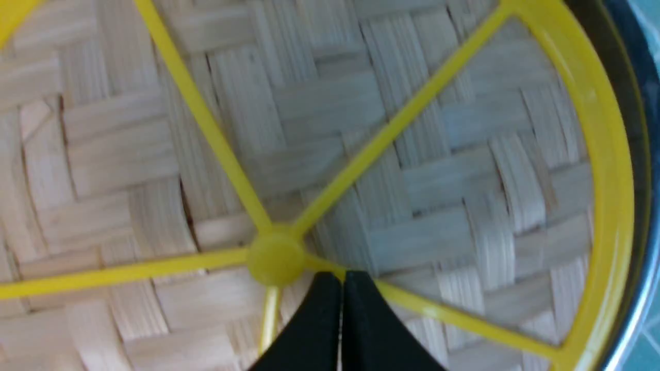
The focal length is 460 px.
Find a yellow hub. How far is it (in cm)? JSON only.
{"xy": [276, 254], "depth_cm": 11.3}
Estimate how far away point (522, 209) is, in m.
0.126
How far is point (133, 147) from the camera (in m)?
0.110
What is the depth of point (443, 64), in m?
0.120
